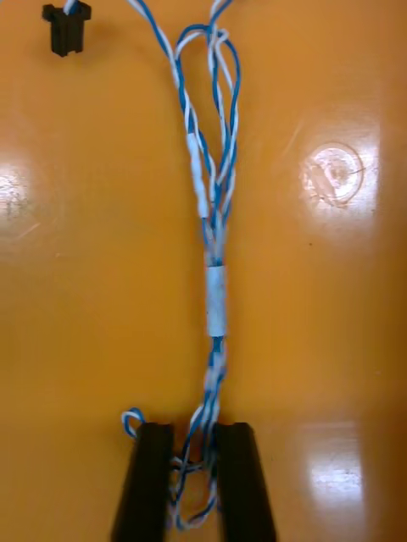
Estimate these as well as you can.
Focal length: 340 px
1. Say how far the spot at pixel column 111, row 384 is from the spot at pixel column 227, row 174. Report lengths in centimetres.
7.2 centimetres
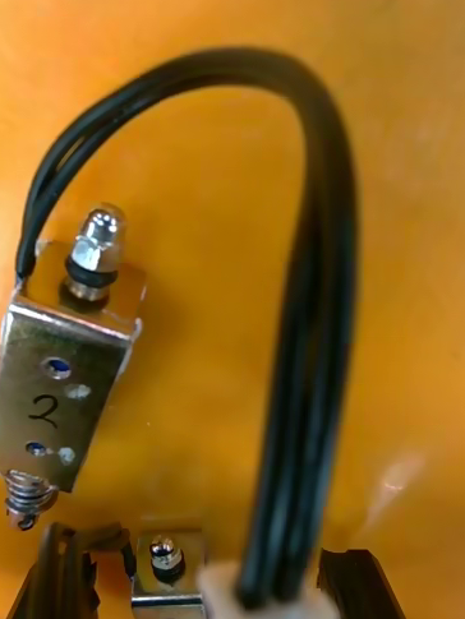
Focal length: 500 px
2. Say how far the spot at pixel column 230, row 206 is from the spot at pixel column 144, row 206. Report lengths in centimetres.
1.0 centimetres
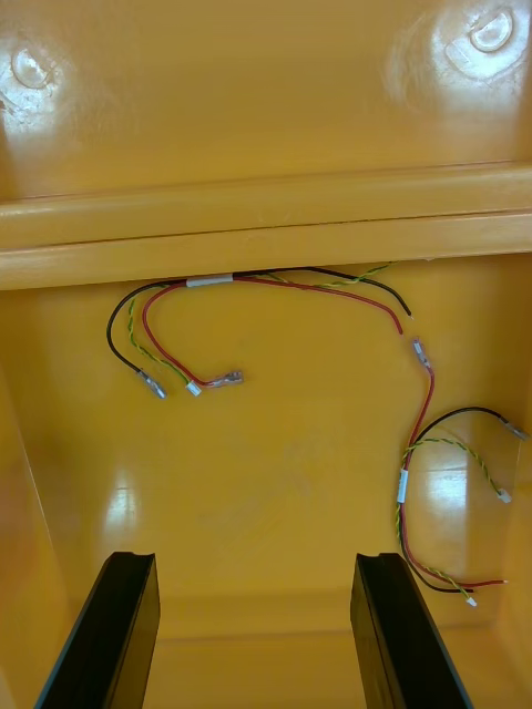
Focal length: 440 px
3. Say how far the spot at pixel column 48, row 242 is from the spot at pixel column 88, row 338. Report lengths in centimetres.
8.7 centimetres
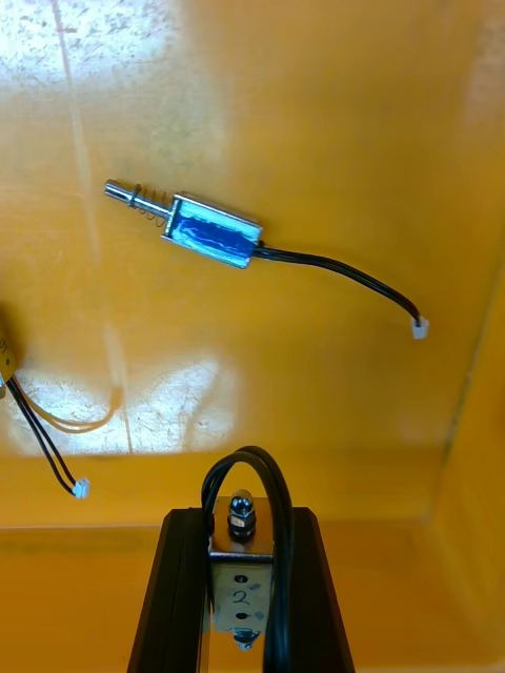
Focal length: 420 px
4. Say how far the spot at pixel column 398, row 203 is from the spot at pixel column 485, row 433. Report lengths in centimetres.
10.5 centimetres
